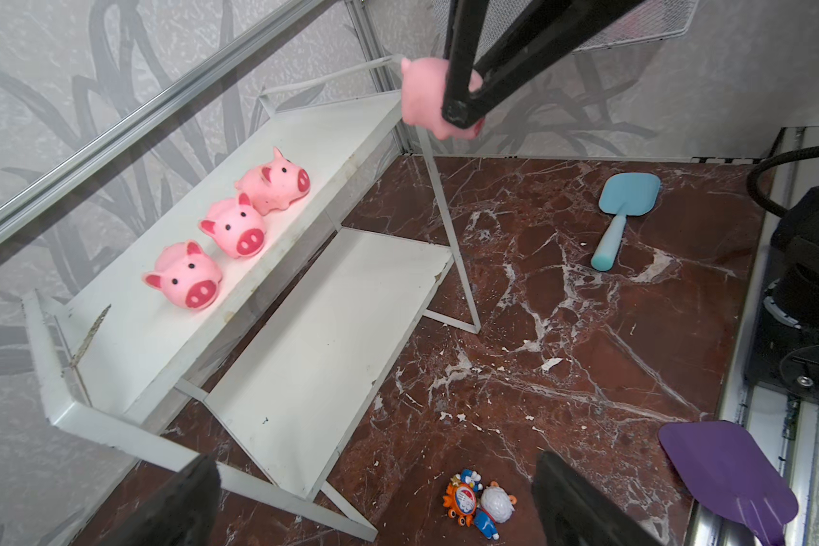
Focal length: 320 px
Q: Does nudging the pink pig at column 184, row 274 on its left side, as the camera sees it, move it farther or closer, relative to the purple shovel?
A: closer
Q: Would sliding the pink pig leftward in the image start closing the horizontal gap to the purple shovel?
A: no
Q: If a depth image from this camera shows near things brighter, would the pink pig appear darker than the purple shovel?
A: no
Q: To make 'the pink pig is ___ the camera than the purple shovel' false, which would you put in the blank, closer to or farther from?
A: farther from
